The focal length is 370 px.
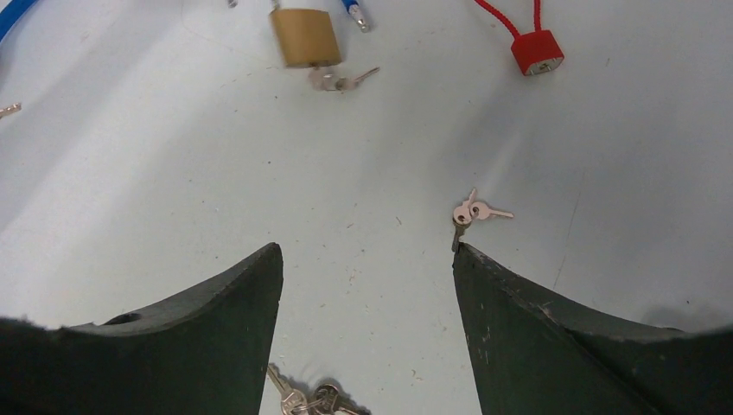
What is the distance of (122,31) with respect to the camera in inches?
14.84

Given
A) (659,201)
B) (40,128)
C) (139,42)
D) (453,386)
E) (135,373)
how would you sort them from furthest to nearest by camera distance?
(139,42)
(40,128)
(659,201)
(453,386)
(135,373)

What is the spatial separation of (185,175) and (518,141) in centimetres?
27.7

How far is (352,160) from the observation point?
305 mm

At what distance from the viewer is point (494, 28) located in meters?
0.343

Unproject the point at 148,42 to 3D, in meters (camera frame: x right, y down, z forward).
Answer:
(-0.222, -0.167, 0.369)

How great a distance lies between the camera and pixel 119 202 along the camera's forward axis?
0.307m

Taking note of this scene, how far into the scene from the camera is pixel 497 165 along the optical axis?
29.4 cm

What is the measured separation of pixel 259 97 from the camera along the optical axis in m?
0.335

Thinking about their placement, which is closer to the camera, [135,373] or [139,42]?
[135,373]

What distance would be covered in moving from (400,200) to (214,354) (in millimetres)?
219

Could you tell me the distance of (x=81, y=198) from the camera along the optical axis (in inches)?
12.26

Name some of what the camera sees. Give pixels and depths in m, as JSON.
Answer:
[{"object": "red seal", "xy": [537, 53], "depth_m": 0.306}, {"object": "padlock", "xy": [304, 36], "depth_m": 0.283}, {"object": "keys", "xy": [471, 212], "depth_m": 0.279}, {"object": "table", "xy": [173, 173], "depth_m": 0.313}]

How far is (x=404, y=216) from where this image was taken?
11.23 inches

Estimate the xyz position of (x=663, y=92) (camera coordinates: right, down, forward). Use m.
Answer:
(0.245, -0.097, 0.306)

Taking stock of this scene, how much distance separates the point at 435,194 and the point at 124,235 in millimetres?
251

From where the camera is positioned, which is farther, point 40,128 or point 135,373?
point 40,128

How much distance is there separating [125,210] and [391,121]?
0.233 meters
